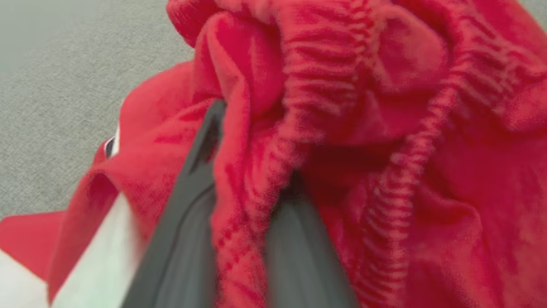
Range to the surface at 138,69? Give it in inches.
About 10.4 inches
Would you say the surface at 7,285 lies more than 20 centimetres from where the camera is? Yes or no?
No
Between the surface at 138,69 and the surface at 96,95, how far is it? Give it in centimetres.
About 3.3 centimetres
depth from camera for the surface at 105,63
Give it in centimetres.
About 27.8 centimetres
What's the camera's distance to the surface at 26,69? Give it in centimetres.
About 30.1 centimetres
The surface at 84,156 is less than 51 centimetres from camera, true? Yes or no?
Yes
